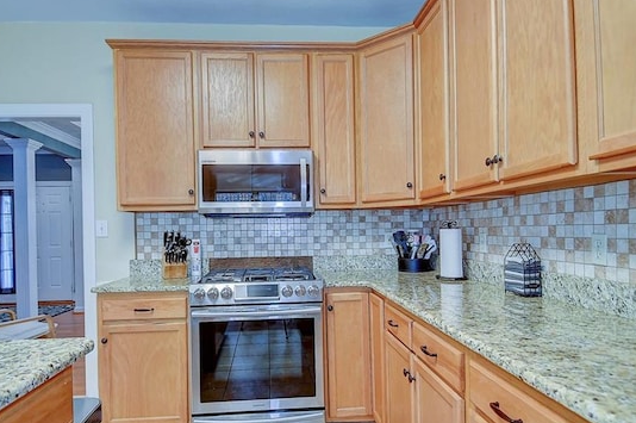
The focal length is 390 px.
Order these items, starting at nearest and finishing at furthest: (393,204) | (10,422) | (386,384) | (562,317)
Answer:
(10,422)
(562,317)
(386,384)
(393,204)

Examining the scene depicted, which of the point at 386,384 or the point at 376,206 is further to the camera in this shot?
the point at 376,206

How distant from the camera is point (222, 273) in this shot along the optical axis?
249 cm

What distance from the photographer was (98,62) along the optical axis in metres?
2.67

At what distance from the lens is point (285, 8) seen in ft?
8.46

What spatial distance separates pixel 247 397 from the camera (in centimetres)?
212

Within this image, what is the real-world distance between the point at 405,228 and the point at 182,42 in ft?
6.23

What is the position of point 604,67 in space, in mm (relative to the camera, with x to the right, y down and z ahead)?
(691, -347, 980)

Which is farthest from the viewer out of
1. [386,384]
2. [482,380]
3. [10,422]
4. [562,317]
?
[386,384]

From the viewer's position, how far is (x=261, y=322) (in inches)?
83.4

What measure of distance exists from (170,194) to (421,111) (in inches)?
61.0

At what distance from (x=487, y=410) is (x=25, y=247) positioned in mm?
5403

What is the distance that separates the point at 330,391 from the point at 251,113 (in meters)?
1.72

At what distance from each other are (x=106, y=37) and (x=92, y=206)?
1.16 meters

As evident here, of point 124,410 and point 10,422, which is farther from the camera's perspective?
point 124,410

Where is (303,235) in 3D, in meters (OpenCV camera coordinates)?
(-0.11, 0.17, 2.76)

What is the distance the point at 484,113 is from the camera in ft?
5.04

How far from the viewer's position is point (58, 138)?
15.9 feet

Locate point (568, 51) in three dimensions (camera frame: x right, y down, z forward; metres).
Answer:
(0.67, -0.43, 1.09)

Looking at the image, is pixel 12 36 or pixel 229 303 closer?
pixel 229 303

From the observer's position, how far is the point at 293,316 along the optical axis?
2.13 m

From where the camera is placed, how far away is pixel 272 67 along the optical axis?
2460 mm

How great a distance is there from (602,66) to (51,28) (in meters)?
3.14
